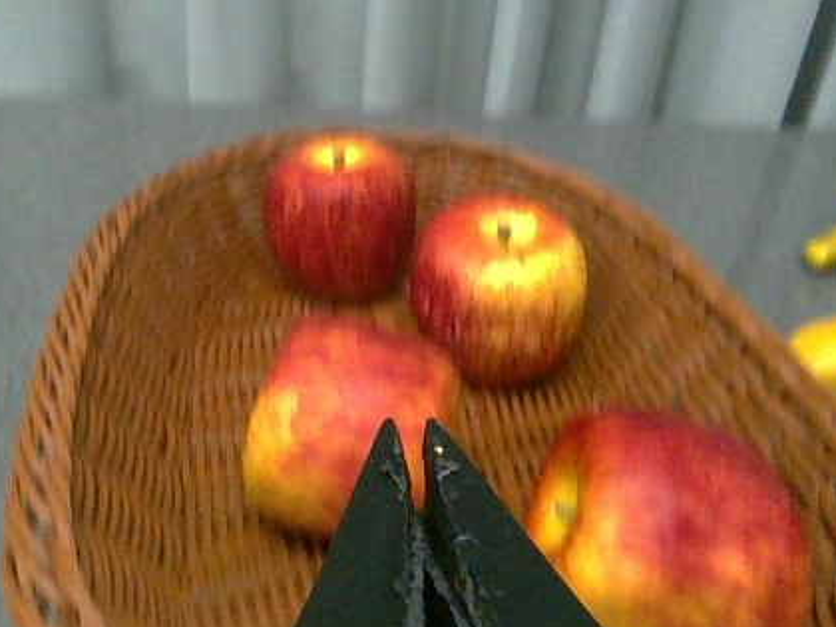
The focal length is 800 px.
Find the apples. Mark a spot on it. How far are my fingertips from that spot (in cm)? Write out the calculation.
Where the fingertips would meet: pixel (391, 432), depth ≈ 10.2 cm
Apples: pixel (498, 285), depth ≈ 29.0 cm
Forward = object depth - fingertip depth = 29.0 - 10.2 = 18.8 cm
Right of the fingertips ≈ 5.6 cm
Down from the fingertips ≈ -1.4 cm
Straight-line distance = √(forward² + right² + down²) = √(18.8² + 5.6² + (-1.4)²) = 19.7 cm
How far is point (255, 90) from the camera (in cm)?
66.0
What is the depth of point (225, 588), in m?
0.24
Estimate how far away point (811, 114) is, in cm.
64.8
